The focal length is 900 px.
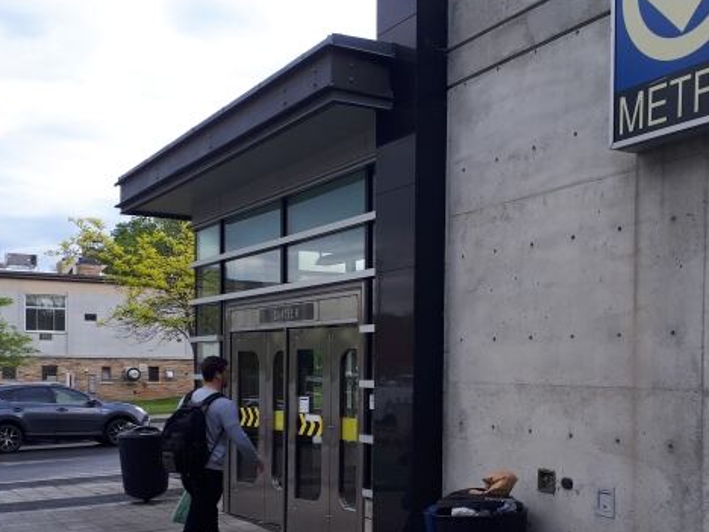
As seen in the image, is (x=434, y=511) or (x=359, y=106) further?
(x=359, y=106)

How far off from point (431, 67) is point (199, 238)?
19.8ft

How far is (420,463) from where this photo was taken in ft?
22.4

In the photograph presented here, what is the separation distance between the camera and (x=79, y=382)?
4665 centimetres

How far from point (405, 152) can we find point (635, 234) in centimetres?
234

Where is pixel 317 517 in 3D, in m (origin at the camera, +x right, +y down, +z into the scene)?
(-0.36, 2.44, 8.75)

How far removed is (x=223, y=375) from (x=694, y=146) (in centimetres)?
434

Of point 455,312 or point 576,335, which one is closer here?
point 576,335

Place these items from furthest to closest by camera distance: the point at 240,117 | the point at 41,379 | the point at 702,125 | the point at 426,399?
1. the point at 41,379
2. the point at 240,117
3. the point at 426,399
4. the point at 702,125

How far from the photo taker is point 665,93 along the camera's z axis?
491 cm

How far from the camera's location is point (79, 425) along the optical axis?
2145 cm

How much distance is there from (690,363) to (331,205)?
4753 mm

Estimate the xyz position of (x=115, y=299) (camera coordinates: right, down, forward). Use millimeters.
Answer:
(-12657, 1786, 48810)

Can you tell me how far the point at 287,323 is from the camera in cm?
942

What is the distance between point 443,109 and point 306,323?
2.87 metres

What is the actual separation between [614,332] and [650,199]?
2.69ft

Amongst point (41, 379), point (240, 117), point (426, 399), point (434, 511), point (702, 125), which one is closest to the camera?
point (702, 125)

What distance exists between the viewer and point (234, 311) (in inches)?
424

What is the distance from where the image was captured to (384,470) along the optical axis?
23.4 feet

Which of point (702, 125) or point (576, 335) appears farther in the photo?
point (576, 335)

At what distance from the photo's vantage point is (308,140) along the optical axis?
337 inches

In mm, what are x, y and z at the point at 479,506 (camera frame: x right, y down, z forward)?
(801, 1545, 5730)

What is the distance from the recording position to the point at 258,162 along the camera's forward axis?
954 cm
